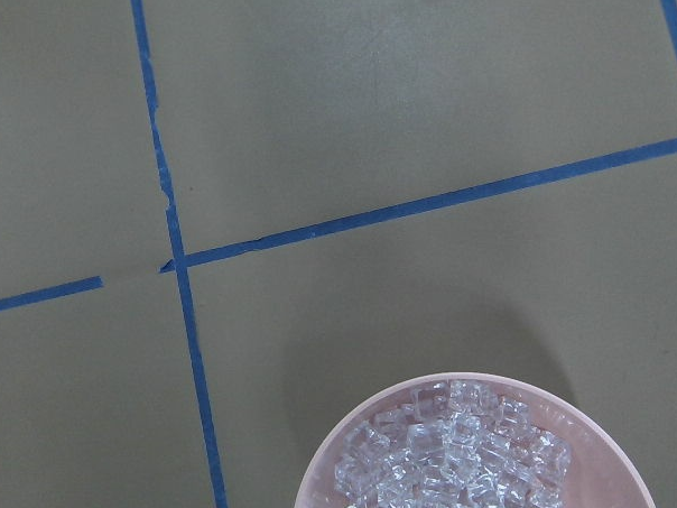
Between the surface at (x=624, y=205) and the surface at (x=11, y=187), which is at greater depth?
surface at (x=11, y=187)
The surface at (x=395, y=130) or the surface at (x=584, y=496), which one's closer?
surface at (x=584, y=496)
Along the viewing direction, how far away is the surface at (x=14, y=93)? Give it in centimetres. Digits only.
46.8
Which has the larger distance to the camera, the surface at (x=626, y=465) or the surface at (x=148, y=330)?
surface at (x=148, y=330)
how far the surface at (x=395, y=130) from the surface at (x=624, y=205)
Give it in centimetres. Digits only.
17.7
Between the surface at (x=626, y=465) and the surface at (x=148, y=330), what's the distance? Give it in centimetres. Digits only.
35.1
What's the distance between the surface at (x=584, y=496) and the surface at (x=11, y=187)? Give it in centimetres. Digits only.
51.5
